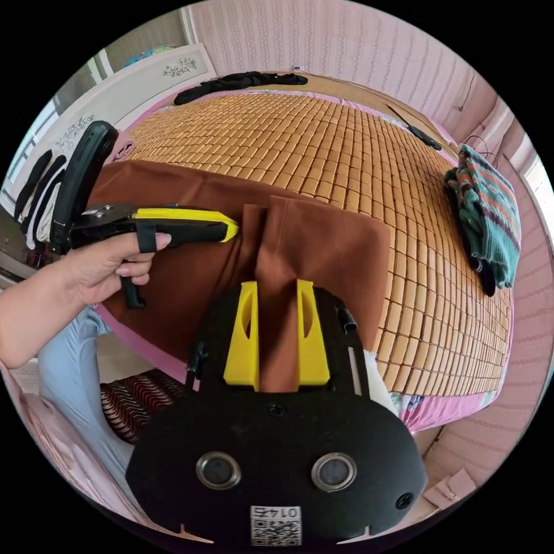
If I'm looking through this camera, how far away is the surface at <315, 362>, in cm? 6.4 cm
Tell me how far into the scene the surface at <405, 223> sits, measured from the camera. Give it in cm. 20.8 cm
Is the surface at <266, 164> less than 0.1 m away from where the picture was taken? No
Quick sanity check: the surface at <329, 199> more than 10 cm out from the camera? Yes
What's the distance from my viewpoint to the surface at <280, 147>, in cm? 26.1 cm
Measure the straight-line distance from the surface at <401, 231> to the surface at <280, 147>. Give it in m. 0.277 m
